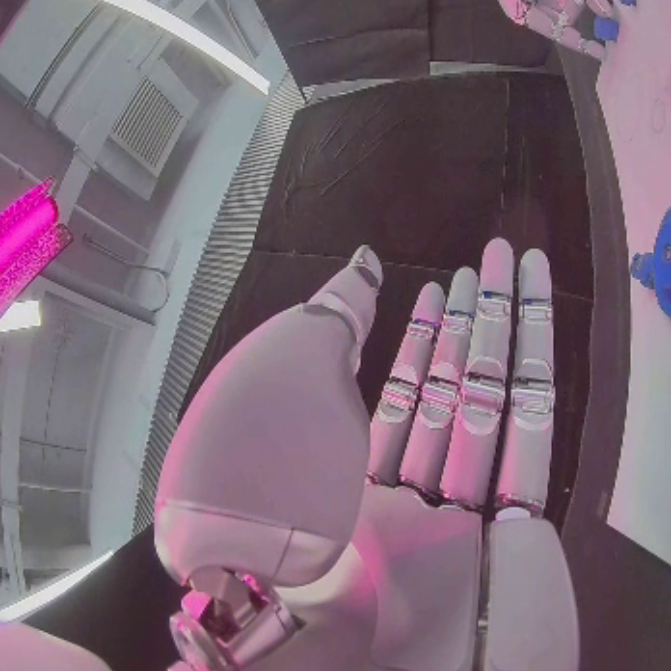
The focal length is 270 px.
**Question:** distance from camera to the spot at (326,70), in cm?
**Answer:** 111 centimetres

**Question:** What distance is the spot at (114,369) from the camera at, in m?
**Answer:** 1.75 metres

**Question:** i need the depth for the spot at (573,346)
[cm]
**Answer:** 50 centimetres

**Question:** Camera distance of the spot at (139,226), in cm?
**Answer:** 198 centimetres

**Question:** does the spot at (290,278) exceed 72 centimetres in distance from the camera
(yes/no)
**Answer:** yes

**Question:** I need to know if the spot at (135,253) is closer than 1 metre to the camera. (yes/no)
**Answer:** no

